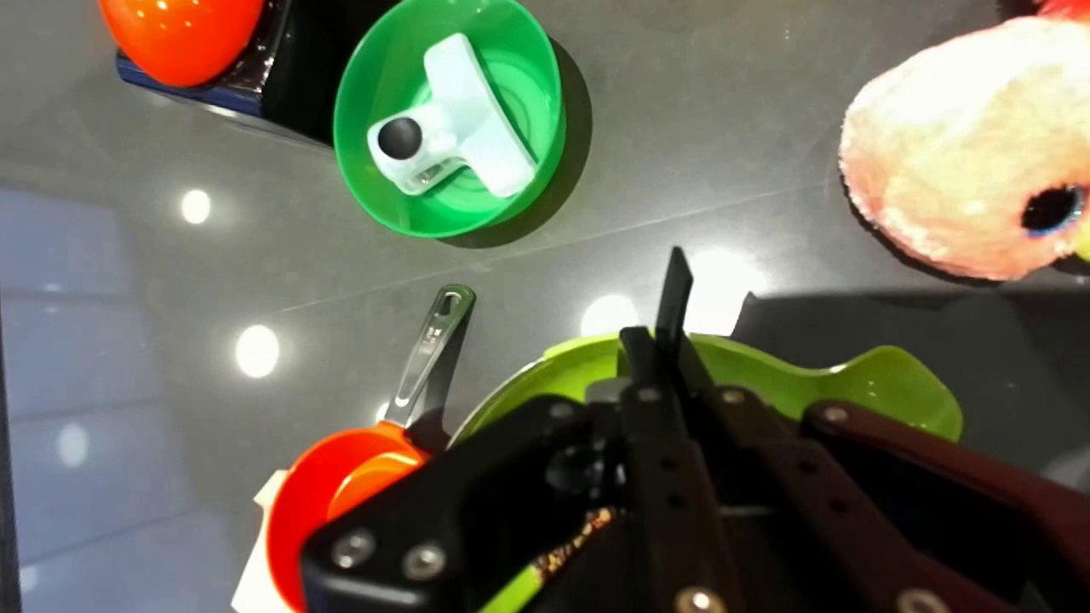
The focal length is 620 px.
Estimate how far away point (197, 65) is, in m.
0.288
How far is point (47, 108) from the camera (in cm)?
48.0
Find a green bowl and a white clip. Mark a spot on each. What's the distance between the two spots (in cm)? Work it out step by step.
Green bowl: pixel (364, 162), depth: about 32.8 cm
White clip: pixel (477, 128), depth: about 31.2 cm
Offset in the image plane: about 6.3 cm
Depth offset = 32.8 - 31.2 = 1.6 cm
Distance = sqrt(offset in the image plane^2 + depth offset^2) = sqrt(6.3^2 + 1.6^2) = 6.5 cm
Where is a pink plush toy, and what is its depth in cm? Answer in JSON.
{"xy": [945, 145], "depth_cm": 20.3}
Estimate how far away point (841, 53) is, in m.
0.279
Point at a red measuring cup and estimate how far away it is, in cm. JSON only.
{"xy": [311, 489], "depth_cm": 33.0}
